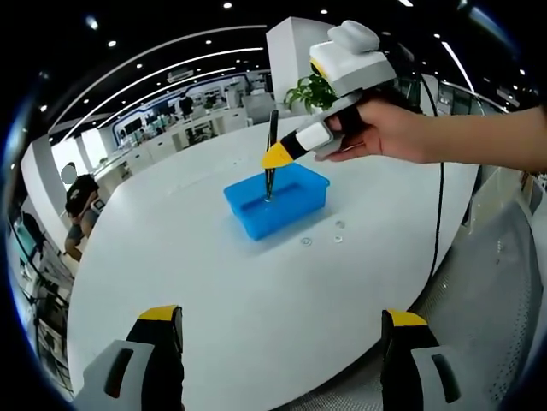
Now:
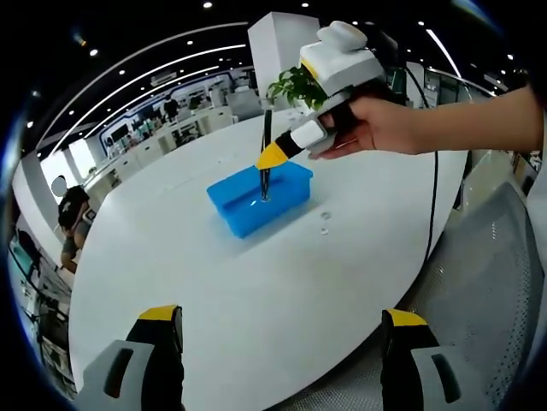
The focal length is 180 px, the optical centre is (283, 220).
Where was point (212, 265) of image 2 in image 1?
[223, 266]
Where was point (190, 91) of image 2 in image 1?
[206, 90]
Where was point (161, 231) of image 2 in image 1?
[171, 227]
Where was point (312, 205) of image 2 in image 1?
[327, 213]
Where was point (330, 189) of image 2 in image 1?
[344, 199]
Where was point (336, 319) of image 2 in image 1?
[343, 327]
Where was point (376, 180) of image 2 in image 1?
[389, 192]
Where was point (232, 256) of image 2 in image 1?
[244, 258]
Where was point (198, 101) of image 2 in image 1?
[214, 101]
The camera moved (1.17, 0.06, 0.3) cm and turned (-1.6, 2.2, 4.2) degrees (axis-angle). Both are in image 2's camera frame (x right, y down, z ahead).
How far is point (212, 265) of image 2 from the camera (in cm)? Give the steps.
Same point in image 1: (223, 266)
Lens distortion: too large to triangulate
Depth ≈ 26.0 cm
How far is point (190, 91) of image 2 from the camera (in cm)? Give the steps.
Same point in image 1: (206, 90)
Lens distortion: too large to triangulate
Depth ≈ 381.5 cm
